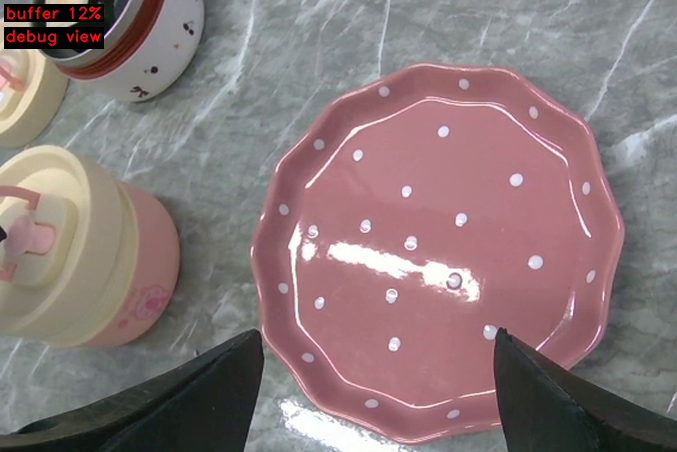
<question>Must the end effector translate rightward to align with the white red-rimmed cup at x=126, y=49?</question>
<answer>No.</answer>
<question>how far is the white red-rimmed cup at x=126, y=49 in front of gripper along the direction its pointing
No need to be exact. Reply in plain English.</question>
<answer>Something like 236 mm.</answer>
